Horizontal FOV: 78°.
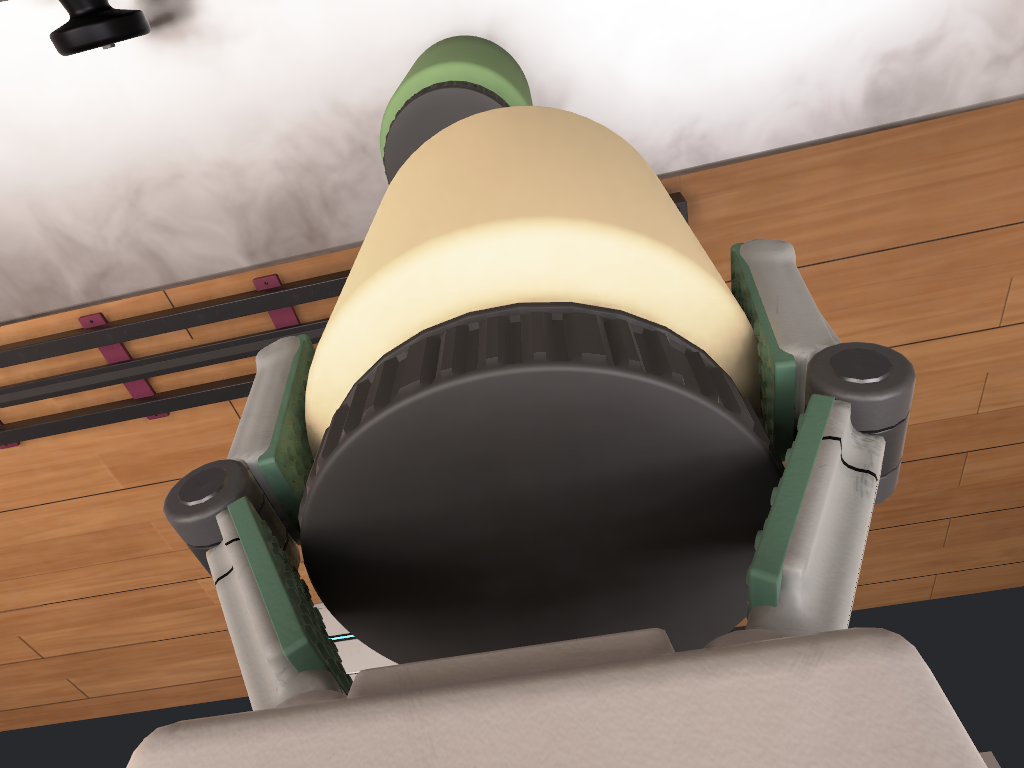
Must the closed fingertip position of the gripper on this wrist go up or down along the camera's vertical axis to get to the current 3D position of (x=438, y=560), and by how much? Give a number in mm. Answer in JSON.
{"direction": "down", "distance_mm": 41}

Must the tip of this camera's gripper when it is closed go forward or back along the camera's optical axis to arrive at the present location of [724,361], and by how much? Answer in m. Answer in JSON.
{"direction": "back", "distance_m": 0.041}

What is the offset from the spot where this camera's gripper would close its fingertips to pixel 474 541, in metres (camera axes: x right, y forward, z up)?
(-0.009, -0.050, -0.037)

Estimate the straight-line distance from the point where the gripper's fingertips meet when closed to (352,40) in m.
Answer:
0.42

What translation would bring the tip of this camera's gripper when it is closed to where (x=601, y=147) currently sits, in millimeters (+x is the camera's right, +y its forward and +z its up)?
(20, 1, 49)

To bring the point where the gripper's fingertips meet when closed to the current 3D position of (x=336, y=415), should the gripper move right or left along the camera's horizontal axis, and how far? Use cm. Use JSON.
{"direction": "left", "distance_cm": 3.2}

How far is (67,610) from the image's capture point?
2.17m

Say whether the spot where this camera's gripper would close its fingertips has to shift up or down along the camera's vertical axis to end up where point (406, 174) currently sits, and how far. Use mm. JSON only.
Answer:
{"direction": "up", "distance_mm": 46}

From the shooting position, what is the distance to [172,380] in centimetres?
163.5

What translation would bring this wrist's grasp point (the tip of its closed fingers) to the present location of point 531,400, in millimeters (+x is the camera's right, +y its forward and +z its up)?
(1, -67, -12)

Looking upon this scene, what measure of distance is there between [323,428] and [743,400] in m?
0.08

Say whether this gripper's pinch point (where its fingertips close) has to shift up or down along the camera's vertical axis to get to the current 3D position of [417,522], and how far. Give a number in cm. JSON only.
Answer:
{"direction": "down", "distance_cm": 3.3}

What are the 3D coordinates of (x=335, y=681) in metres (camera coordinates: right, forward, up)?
(-0.025, 0.091, -0.043)

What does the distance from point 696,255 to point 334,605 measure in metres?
0.10

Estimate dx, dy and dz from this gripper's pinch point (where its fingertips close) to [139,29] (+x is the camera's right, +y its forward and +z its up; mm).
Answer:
(-247, 260, 223)

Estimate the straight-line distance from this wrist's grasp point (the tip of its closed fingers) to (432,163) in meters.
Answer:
0.05

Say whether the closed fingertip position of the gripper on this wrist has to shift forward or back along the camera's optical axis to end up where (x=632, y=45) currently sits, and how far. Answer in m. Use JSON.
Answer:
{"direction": "forward", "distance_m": 0.321}

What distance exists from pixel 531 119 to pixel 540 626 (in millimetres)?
126

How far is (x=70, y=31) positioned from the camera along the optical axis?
1.306ft

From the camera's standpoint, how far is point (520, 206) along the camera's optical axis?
4.57 inches
